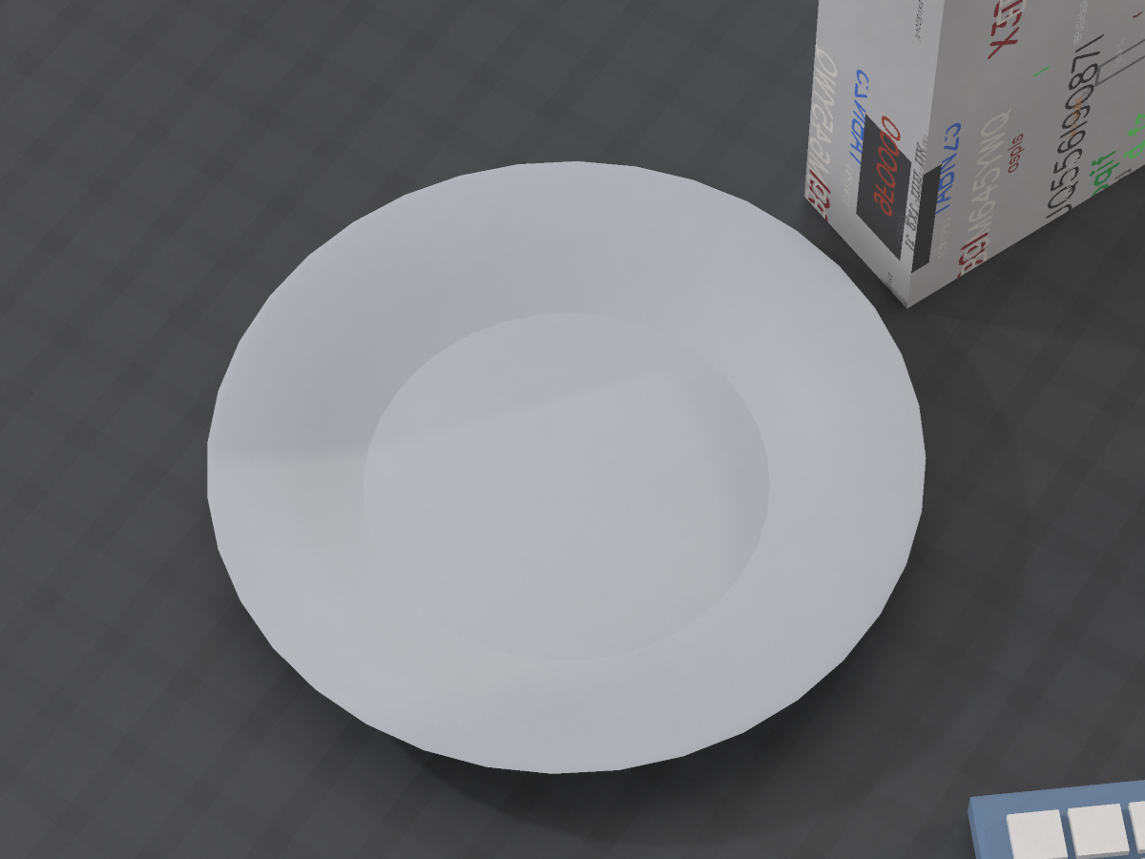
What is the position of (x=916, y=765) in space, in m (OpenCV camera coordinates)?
(0.108, 0.106, 1.087)

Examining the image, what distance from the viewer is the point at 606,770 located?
41.79 inches

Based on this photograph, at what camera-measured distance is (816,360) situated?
3.780 feet

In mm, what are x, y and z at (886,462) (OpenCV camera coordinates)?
(103, 11, 1124)

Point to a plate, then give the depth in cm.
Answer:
(566, 467), 114.3 cm

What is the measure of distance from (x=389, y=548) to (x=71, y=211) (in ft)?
0.595

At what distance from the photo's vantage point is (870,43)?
1097 mm

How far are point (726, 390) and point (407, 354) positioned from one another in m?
0.108

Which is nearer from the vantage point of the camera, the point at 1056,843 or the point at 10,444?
the point at 1056,843

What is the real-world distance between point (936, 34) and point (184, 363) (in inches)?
11.31

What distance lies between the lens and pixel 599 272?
46.40 inches

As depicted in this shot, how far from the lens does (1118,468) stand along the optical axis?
3.755 ft

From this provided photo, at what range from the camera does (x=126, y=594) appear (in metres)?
1.124

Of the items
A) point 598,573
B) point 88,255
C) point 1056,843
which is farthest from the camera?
point 88,255

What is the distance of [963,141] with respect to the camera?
1.114m

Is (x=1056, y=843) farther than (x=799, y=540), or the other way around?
(x=799, y=540)

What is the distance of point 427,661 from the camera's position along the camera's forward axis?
1.098m

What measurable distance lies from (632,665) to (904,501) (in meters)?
0.103
